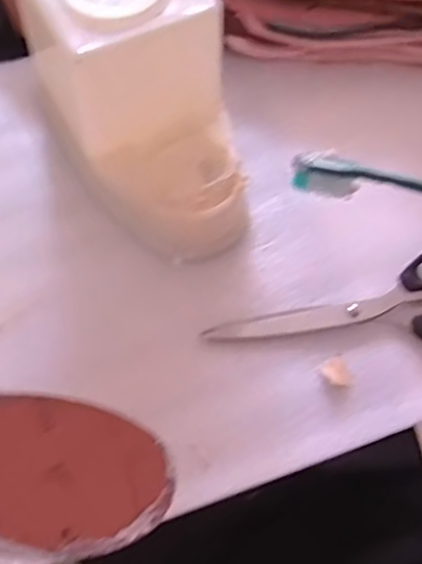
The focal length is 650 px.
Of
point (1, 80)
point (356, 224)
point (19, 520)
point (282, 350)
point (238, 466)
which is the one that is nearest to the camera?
point (19, 520)

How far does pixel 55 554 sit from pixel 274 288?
0.715ft

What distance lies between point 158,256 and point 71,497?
190 mm

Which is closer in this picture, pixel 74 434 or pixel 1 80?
pixel 74 434

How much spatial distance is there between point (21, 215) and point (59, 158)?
50mm

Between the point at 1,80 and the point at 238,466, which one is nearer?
the point at 238,466

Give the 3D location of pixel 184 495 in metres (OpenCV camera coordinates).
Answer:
(-0.015, 0.120, 0.352)

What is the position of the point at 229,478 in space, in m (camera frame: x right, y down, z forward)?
(0.011, 0.113, 0.362)

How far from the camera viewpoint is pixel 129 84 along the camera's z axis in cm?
39.1

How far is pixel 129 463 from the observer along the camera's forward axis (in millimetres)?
306

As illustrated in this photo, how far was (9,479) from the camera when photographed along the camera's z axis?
0.876ft

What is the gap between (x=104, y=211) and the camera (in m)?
0.451

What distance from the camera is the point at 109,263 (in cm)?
42.9

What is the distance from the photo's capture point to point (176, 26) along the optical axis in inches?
15.42

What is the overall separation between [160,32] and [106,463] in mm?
247

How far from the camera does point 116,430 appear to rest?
0.981 ft

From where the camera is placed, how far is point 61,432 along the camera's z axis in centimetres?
28.0

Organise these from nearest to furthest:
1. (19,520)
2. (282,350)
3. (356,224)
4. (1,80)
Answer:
1. (19,520)
2. (282,350)
3. (356,224)
4. (1,80)

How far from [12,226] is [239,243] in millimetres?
159

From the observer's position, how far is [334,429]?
380 millimetres

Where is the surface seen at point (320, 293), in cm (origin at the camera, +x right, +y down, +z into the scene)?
(7.2, 0.8, 42.4)

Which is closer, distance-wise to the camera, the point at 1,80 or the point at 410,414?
the point at 410,414

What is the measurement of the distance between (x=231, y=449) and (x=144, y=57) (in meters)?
0.234
